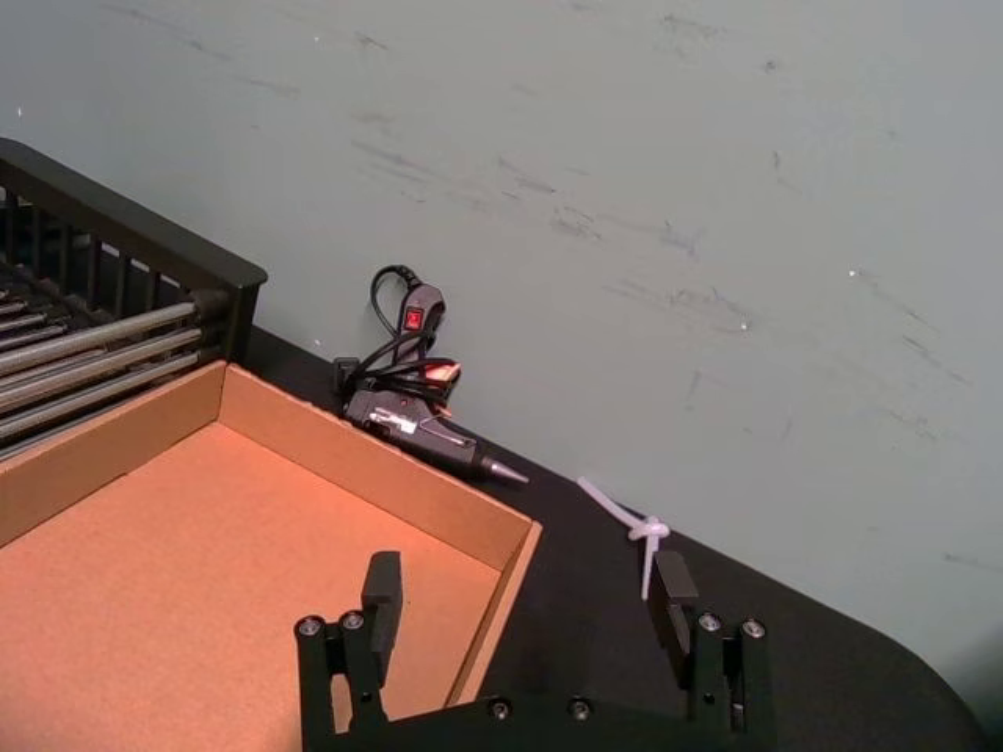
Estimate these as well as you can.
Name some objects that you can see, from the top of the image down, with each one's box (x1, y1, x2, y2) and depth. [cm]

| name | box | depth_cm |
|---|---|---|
| black metal rack | [0, 138, 266, 362] | 37.4 |
| black glue gun | [334, 265, 528, 483] | 38.8 |
| cardboard box | [0, 363, 541, 752] | 27.0 |
| white zip tie | [577, 476, 671, 602] | 38.3 |

